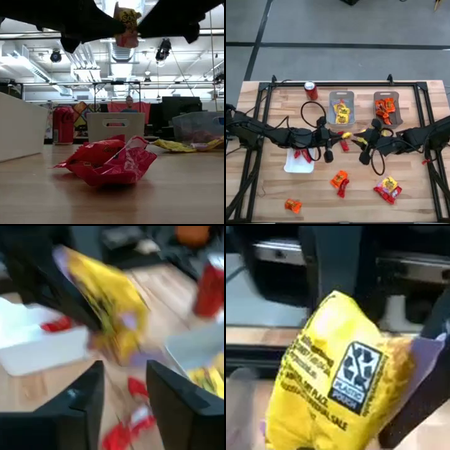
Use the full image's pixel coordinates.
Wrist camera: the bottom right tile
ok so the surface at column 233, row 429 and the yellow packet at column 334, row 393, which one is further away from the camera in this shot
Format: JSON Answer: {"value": "surface at column 233, row 429"}
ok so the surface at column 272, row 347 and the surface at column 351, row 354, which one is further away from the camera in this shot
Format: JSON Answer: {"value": "surface at column 272, row 347"}
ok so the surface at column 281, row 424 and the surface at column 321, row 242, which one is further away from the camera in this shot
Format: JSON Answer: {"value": "surface at column 321, row 242"}
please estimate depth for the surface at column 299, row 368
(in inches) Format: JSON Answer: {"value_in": 3.9}
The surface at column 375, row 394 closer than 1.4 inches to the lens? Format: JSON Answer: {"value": false}
